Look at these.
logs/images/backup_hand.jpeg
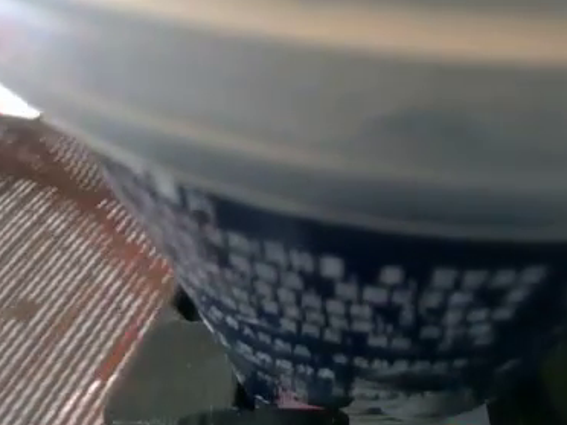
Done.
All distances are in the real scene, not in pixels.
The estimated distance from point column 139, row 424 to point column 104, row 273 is 46 cm.
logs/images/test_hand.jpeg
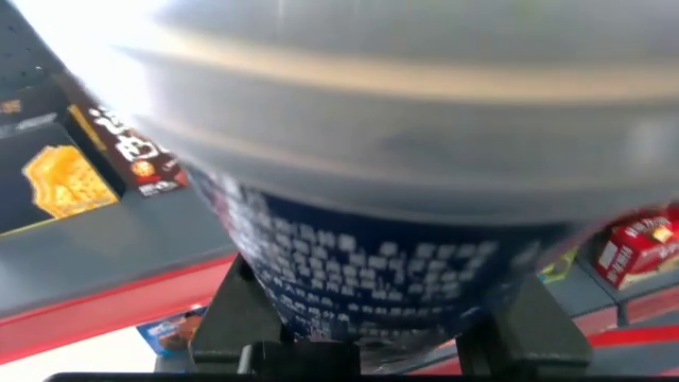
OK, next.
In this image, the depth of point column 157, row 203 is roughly 38 cm.
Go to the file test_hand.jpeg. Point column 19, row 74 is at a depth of 42 cm.
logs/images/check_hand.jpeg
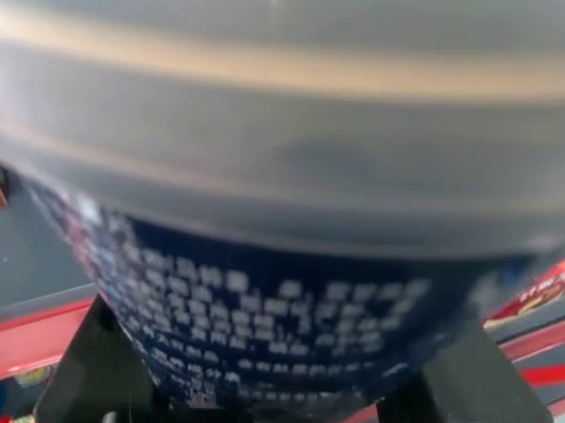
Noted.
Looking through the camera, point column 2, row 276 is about 30 cm away.
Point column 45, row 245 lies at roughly 32 cm from the camera.
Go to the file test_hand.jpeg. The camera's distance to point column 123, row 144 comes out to 34 cm.
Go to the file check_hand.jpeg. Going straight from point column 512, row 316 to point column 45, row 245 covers 73 cm.
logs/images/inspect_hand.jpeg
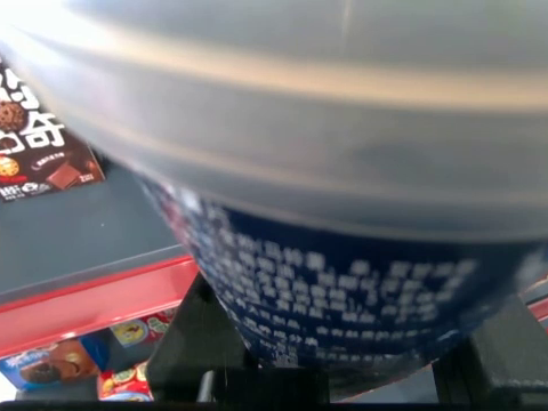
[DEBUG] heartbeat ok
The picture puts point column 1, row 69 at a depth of 28 cm.
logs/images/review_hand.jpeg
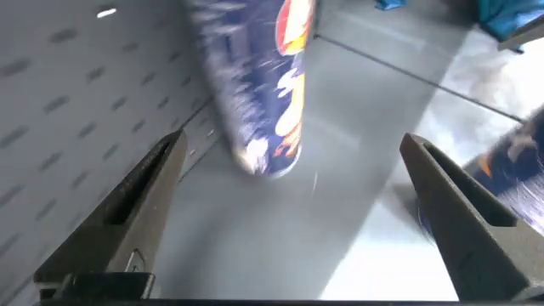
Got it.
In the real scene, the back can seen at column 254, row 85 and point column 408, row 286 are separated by 20 cm, point to point.
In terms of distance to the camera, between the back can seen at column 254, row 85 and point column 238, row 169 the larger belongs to point column 238, row 169.
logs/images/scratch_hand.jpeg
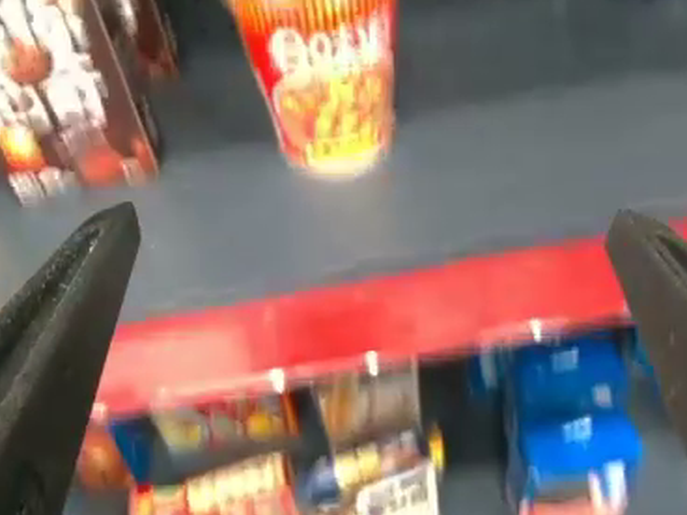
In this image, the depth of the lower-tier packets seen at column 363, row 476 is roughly 49 cm.
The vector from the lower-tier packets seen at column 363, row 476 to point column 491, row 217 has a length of 27 cm.
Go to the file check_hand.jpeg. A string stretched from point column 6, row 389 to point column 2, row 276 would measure 37 cm.
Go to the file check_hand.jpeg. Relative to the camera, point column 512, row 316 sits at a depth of 77 cm.
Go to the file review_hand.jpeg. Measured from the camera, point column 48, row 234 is 19 cm away.
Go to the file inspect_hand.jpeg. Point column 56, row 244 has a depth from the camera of 32 cm.
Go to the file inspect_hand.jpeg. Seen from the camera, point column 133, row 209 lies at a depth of 34 cm.
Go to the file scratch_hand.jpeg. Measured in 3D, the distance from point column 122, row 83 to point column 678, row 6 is 40 cm.
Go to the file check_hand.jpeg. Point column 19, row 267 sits 31 cm from the camera.
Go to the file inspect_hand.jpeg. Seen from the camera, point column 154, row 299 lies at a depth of 31 cm.
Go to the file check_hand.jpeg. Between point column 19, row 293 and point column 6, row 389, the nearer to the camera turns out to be point column 19, row 293.
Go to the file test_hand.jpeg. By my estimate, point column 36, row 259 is 34 cm from the camera.
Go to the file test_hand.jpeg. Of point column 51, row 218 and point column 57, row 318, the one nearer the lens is point column 57, row 318.
